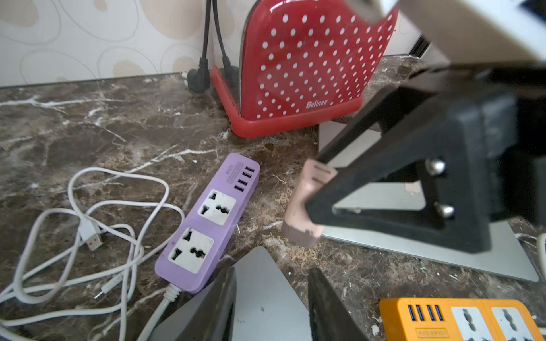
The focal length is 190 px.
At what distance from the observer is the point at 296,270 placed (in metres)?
0.23

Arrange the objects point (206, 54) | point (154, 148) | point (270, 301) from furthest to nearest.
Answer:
1. point (206, 54)
2. point (154, 148)
3. point (270, 301)

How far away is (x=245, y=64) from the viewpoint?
0.775ft

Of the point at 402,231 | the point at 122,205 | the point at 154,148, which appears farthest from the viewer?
the point at 154,148

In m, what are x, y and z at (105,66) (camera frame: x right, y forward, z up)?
(-0.327, 0.378, 0.192)

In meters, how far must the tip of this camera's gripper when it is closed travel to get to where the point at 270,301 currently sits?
0.13

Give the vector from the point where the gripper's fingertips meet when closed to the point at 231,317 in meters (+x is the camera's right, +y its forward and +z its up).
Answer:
(-0.018, -0.008, -0.012)

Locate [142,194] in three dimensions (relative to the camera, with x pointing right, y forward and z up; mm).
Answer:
(-168, 251, -30)

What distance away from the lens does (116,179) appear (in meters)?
0.26

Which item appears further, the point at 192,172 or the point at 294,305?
the point at 192,172

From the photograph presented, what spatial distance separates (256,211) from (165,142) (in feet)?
0.59

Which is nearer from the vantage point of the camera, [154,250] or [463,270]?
[154,250]

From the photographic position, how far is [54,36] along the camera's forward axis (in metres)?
0.32

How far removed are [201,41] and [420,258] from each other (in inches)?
21.12

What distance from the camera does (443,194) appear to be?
0.08 meters

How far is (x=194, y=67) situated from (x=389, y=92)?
1.459 ft

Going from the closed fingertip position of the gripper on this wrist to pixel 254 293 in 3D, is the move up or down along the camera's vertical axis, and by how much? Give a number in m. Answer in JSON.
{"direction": "down", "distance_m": 0.069}

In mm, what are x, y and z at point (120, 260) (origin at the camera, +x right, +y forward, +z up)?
(-164, 208, -92)

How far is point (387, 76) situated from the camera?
524 millimetres

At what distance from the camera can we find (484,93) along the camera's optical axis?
0.220 feet

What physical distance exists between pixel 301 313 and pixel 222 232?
0.11 m

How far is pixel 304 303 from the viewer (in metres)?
0.21

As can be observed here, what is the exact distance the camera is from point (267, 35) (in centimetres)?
21.2

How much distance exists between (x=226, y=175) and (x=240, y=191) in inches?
1.14

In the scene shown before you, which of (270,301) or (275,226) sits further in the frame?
(275,226)

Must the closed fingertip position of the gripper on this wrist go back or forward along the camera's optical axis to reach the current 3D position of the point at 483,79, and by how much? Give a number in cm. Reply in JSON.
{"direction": "back", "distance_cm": 1.8}

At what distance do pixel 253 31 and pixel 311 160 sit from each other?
0.16m
